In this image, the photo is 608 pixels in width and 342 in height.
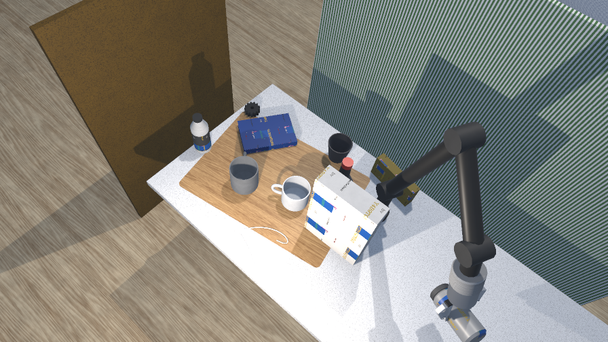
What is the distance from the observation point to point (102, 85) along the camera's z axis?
4.213 ft

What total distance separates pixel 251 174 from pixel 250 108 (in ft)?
0.907

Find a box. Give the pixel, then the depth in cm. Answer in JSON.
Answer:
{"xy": [389, 172], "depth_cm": 134.4}

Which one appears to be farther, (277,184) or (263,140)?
(263,140)

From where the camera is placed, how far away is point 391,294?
1216 mm

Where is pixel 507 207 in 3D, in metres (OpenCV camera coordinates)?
(0.790, 0.144, 1.597)

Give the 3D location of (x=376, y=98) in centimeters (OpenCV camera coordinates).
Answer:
(29.8, -29.8, 169.4)

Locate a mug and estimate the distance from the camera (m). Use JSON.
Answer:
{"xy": [294, 191], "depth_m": 1.361}

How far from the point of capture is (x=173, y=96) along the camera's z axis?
1.585 m

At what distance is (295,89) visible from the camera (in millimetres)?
2454

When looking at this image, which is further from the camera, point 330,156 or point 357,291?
point 330,156

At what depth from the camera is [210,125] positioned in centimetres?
192.4

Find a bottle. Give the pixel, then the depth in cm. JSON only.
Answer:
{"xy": [200, 134], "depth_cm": 131.4}

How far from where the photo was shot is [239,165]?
4.402 feet

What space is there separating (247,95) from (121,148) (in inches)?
39.37

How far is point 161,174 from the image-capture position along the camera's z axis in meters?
1.352

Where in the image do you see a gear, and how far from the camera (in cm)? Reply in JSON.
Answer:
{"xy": [252, 109], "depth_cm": 150.0}

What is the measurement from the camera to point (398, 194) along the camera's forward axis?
119.9 centimetres

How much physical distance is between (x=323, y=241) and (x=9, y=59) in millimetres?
2243

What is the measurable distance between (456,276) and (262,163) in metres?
0.746

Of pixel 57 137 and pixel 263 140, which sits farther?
pixel 57 137
